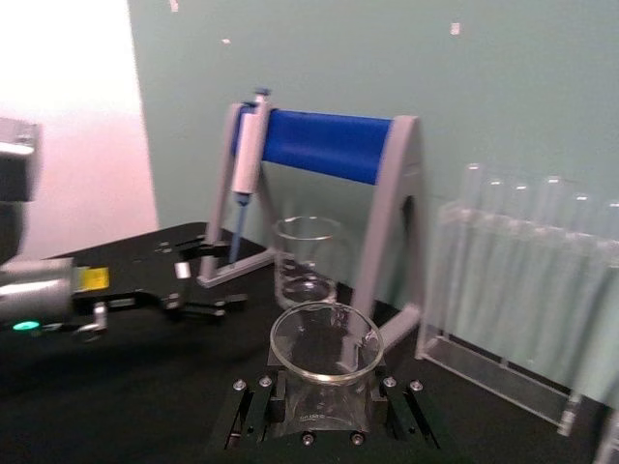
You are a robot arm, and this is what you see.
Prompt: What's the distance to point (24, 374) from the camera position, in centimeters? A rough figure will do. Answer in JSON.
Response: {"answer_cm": 41}

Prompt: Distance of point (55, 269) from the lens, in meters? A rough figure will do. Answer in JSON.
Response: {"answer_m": 0.32}

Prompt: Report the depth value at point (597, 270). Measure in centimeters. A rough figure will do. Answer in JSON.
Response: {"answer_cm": 36}

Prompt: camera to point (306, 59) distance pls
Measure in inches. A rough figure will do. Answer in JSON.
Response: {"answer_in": 22}

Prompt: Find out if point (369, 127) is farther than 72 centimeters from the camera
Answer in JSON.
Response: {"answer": false}

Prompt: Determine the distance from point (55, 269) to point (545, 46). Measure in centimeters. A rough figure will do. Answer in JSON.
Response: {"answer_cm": 48}

